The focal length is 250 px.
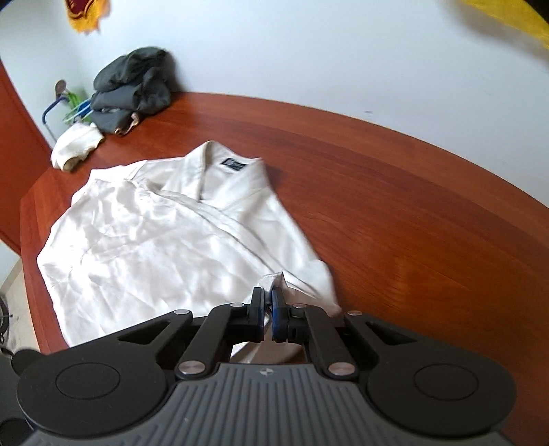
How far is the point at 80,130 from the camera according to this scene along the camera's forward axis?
69.5 cm

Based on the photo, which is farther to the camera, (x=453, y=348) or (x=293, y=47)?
(x=293, y=47)

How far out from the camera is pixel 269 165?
399mm

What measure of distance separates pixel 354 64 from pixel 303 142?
0.180 m

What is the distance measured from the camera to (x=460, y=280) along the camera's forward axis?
0.742 ft

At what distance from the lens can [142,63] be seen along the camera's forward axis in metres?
0.587

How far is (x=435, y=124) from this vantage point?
337 mm

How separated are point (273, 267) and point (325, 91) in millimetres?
378

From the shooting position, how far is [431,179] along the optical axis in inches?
12.45

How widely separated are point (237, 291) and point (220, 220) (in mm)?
110

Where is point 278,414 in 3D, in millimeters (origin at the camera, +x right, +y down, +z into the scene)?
(3, 37, 41)

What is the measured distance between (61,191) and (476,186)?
943mm

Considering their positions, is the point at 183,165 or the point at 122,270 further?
the point at 183,165

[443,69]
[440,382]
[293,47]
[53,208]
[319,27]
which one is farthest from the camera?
[53,208]

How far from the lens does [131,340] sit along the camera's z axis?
0.220 feet

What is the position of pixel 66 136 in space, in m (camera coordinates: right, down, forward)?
(-0.755, -0.358, 0.693)

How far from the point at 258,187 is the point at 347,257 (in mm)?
152

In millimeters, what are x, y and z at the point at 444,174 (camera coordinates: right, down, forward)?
(280, -88, 317)

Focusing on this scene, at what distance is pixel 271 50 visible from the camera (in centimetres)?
43.6

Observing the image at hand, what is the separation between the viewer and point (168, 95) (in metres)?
0.669

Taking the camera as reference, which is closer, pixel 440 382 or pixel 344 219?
pixel 440 382

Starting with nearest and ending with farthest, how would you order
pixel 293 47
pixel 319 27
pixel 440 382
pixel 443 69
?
1. pixel 440 382
2. pixel 443 69
3. pixel 319 27
4. pixel 293 47

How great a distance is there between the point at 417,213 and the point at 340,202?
0.357 ft
